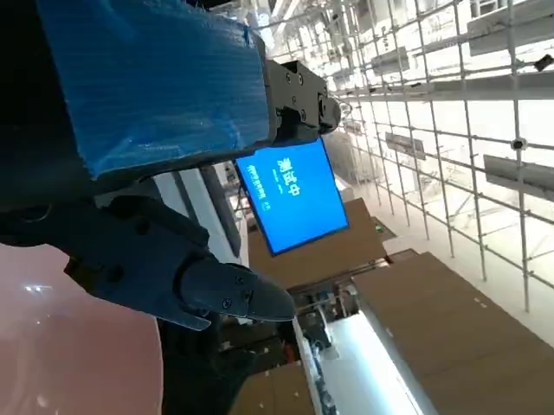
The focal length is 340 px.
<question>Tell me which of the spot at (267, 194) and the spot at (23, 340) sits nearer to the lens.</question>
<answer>In this photo, of the spot at (267, 194) and the spot at (23, 340), the one closer to the camera is the spot at (23, 340).</answer>
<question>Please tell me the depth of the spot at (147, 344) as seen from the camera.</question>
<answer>The distance from the camera to the spot at (147, 344) comes out to 0.31 metres.</answer>
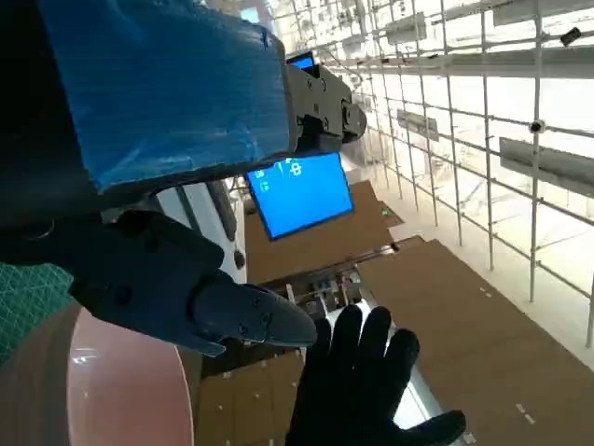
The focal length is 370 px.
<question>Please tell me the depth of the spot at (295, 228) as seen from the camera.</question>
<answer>The distance from the camera to the spot at (295, 228) comes out to 1.33 metres.</answer>
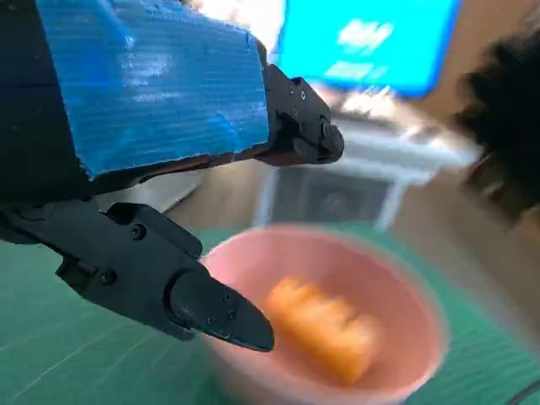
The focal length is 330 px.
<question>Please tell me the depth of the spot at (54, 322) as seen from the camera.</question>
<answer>The distance from the camera to the spot at (54, 322) comes out to 0.30 metres.</answer>
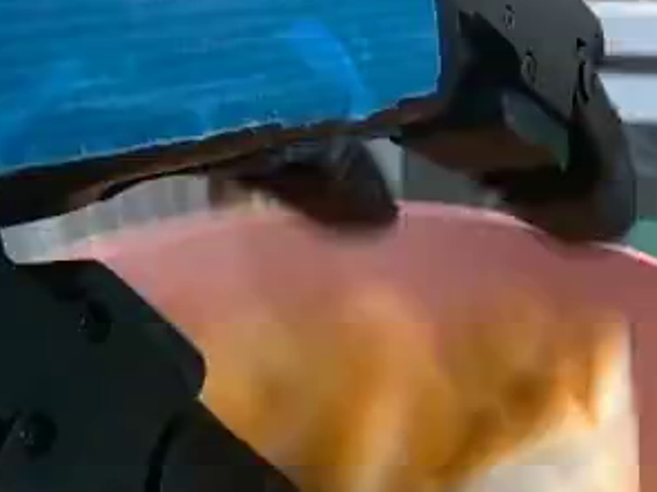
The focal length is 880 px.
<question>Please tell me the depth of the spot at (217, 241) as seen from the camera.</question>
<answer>The distance from the camera to the spot at (217, 241) comes out to 0.25 metres.</answer>
